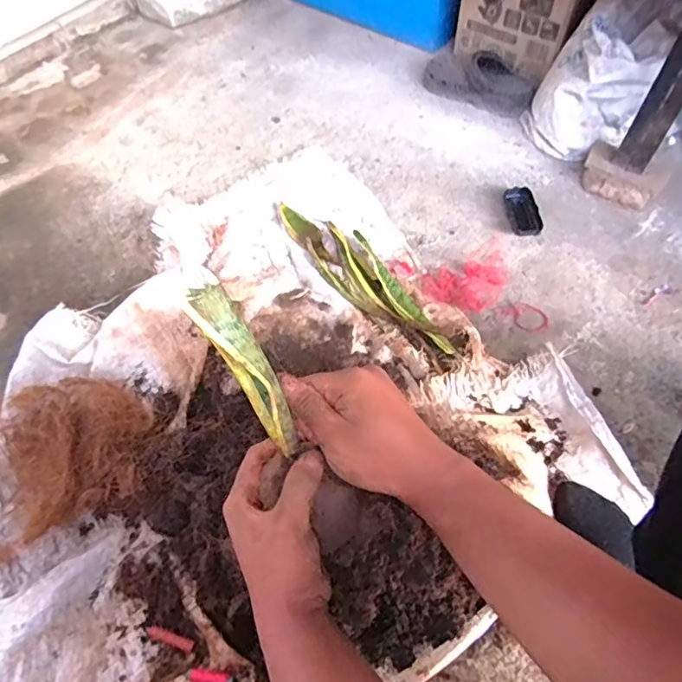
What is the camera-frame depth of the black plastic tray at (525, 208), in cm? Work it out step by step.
Edge pixels: (515, 186), (530, 235)
Actual size parallel to the image plane ≈ 9.4 cm
Size in the image = sqrt((530 - 515)^2 + (235 - 186)^2) = 51 px
Focal length ≈ 530 px
Depth = focal length * actual size / size in the image = 530 * 9.4 / 51 = 97.7 cm
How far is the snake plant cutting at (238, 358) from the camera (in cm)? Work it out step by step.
Edge pixels: (184, 274), (299, 444)
Actual size parallel to the image plane ≈ 13.2 cm
Size in the image = sqrt((299 - 184)^2 + (444 - 274)^2) = 205 px
Depth = focal length * actual size / size in the image = 530 * 13.2 / 205 = 34.1 cm
